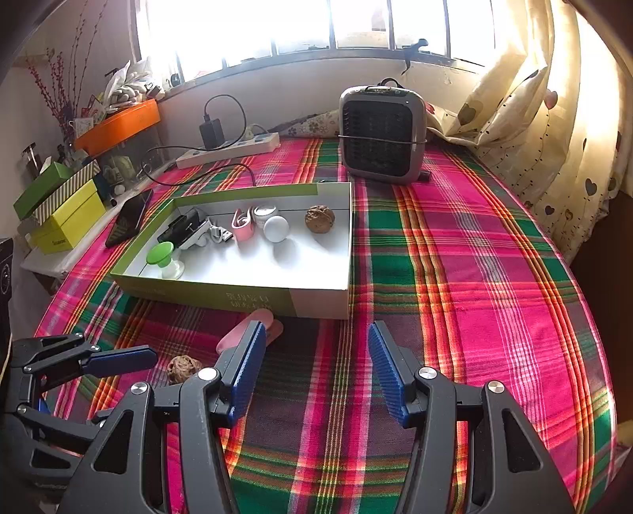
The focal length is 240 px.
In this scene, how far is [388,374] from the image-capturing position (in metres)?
0.084

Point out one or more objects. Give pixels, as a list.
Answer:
- pink case (238,332)

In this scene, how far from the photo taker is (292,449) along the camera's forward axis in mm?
114

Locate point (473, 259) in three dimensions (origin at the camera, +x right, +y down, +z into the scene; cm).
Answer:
(15.5, -0.6, 20.2)

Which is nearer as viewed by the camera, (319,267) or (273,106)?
(319,267)

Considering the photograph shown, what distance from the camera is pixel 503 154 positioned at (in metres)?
0.473

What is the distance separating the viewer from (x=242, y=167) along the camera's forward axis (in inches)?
16.36

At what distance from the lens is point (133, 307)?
204 mm

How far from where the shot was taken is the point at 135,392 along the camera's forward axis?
0.058 m

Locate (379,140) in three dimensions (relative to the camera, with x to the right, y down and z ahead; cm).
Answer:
(8.2, -15.7, 27.1)

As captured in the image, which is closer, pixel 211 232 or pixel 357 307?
pixel 357 307

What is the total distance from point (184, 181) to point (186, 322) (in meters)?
0.364

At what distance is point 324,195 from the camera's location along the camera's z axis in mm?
263

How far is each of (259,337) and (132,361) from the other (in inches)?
4.17

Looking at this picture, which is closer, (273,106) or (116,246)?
(116,246)

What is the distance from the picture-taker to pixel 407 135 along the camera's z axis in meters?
0.250

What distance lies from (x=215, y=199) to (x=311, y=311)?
0.669ft

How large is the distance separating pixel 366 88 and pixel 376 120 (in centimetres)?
4.7
